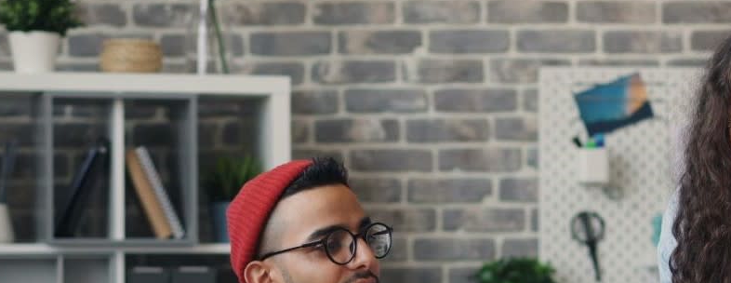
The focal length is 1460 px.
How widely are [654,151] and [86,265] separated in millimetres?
1684

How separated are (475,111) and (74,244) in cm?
124

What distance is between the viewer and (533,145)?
435cm

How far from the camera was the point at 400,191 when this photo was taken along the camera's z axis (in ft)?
14.2

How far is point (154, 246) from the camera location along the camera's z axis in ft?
12.7

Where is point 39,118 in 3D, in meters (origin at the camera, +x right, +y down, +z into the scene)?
(-0.87, -0.06, 3.98)

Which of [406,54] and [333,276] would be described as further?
[406,54]

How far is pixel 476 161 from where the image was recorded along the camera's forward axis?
4.35 meters

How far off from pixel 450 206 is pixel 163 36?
3.22 ft

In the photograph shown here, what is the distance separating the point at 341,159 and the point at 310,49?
0.34 metres

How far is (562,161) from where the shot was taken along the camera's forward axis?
4.34 meters

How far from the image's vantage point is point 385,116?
4.34m

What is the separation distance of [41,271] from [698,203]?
2.29 m

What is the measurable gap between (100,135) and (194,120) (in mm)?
285

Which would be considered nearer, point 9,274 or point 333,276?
point 333,276

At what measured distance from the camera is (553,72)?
433 cm

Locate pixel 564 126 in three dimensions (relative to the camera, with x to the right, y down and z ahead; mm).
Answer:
(593, -46, 4333)

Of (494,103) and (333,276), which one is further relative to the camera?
(494,103)

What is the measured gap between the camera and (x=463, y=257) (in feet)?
14.3

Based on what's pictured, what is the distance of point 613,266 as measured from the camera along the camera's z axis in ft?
14.2

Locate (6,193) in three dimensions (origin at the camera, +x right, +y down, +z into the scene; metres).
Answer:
(-1.01, 0.15, 4.19)
